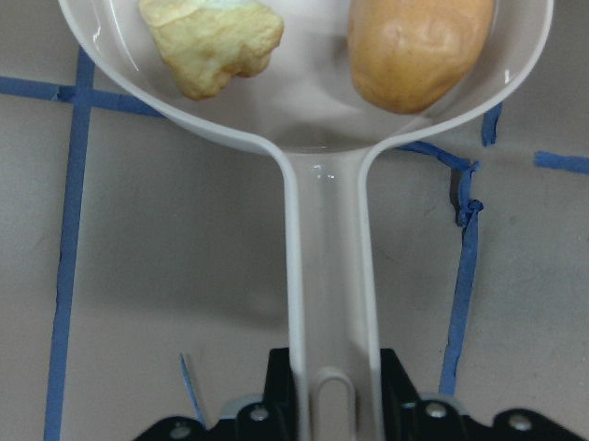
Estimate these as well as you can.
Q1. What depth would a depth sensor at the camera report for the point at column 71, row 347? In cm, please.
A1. From the lens, the point at column 71, row 347 is about 25.8 centimeters away.

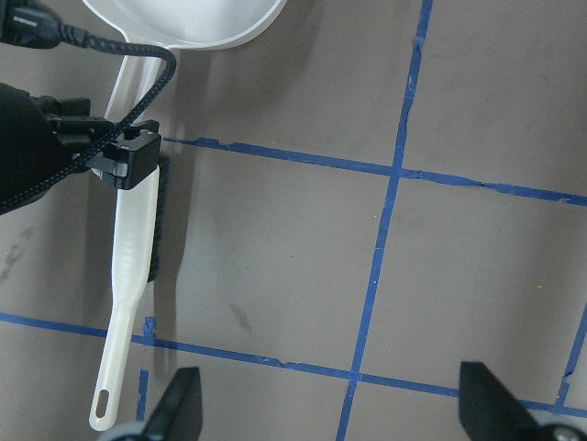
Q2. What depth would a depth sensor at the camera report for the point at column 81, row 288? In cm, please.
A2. From the lens, the point at column 81, row 288 is about 49.4 centimeters away.

